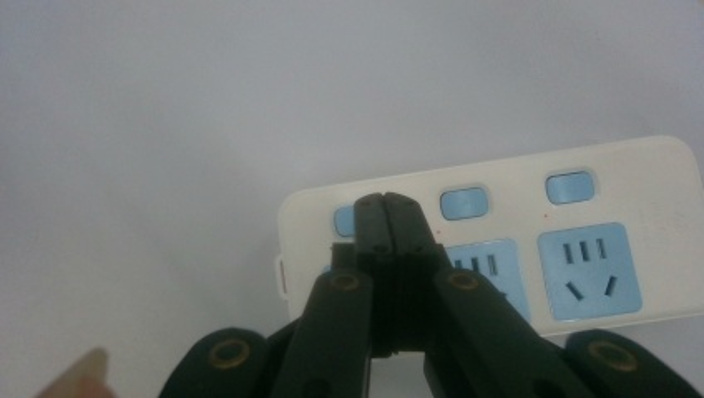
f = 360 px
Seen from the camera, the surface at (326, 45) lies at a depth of 18.3 centimetres.
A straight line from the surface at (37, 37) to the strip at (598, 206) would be 28.2 centimetres long.
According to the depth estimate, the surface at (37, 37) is 19.0 centimetres from the camera.
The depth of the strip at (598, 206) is 13.9 centimetres.
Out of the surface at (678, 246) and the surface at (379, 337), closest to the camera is the surface at (379, 337).
